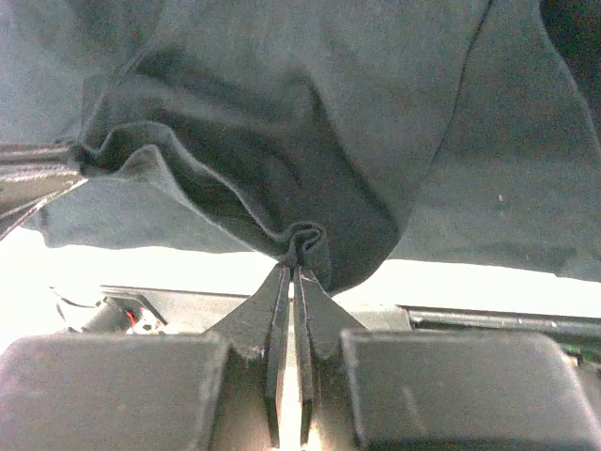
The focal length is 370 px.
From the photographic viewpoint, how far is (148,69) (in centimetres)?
20.7

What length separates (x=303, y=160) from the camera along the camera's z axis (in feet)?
0.624

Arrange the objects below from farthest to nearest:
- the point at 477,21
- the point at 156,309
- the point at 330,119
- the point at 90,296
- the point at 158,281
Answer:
the point at 90,296 > the point at 156,309 > the point at 158,281 > the point at 330,119 > the point at 477,21

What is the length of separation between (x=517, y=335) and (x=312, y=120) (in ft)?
0.526

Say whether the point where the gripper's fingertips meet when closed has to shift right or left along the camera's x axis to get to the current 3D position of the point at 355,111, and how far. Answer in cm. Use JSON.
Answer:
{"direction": "right", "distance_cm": 2.8}

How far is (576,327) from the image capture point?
0.212 meters

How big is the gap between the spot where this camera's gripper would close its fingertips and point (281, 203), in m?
0.050

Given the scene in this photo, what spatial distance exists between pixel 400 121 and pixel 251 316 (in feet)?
0.362

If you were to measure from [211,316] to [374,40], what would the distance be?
40.2 cm

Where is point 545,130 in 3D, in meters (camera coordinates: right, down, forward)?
(0.092, -0.035, 0.137)

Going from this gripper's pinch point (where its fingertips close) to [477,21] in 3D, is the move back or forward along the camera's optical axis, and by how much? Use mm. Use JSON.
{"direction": "back", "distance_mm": 23}

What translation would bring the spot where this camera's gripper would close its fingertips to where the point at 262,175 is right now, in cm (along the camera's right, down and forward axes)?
(-1.6, -4.4, 4.5)

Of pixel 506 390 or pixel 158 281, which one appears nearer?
pixel 506 390

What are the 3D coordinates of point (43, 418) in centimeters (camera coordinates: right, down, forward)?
(-2.0, 1.5, 2.9)

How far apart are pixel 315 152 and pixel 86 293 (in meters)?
0.627

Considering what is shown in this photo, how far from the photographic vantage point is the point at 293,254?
0.139 metres

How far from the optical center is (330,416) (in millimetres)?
54

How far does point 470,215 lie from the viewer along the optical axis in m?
0.175

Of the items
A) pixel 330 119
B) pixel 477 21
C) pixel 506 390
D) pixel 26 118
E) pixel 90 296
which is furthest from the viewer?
pixel 90 296

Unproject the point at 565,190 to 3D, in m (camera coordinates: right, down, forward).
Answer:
(0.105, -0.013, 0.144)

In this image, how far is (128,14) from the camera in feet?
0.640

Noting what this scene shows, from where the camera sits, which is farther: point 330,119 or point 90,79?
point 90,79

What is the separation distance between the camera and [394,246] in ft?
0.655

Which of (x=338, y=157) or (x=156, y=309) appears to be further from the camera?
(x=156, y=309)

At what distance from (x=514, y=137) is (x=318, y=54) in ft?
0.283

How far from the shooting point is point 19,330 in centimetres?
73.7
